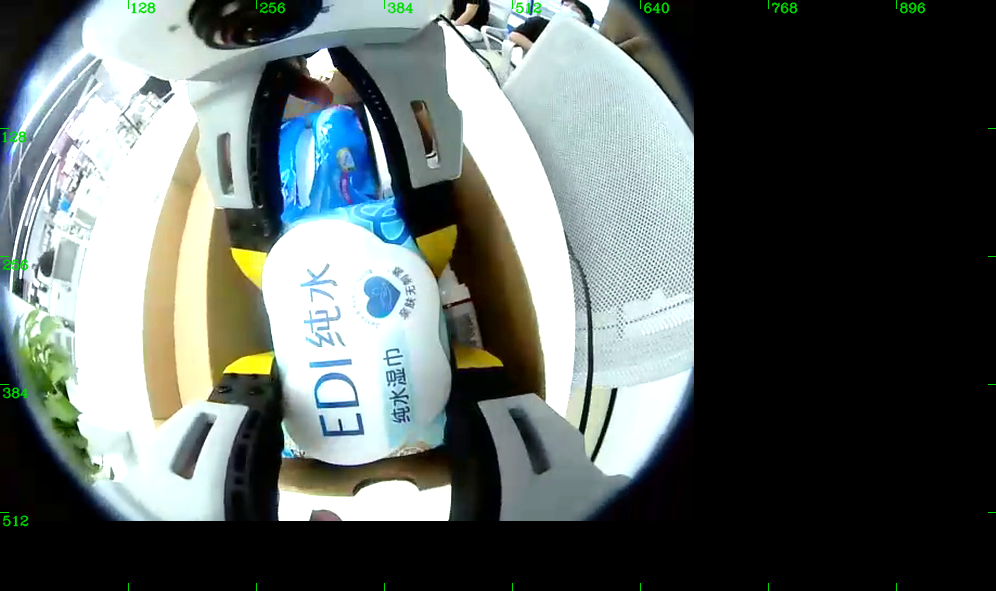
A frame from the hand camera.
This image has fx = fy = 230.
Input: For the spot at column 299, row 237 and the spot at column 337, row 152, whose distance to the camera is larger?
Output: The spot at column 337, row 152.
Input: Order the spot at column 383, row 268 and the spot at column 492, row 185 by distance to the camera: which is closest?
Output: The spot at column 383, row 268.
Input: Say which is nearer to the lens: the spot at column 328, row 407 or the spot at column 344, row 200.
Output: The spot at column 328, row 407.
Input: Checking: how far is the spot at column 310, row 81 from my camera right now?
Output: 3.8 inches.
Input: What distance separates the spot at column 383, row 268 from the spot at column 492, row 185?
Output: 7.1 inches.
